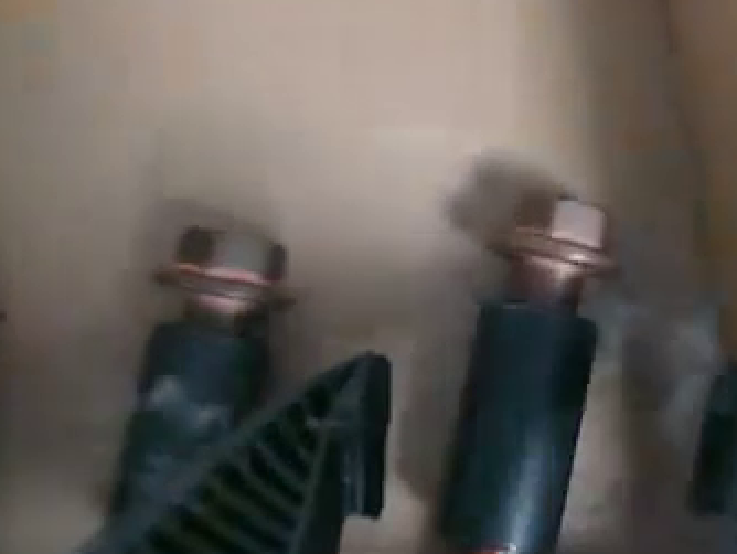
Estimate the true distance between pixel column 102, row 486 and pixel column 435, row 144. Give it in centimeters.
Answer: 7.3 cm
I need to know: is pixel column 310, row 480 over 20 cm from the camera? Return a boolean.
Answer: false
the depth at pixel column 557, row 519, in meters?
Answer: 0.143 m
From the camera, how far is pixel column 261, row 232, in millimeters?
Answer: 162 mm
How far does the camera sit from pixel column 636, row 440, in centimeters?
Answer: 15.3 cm
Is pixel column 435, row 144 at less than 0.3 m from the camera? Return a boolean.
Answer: true
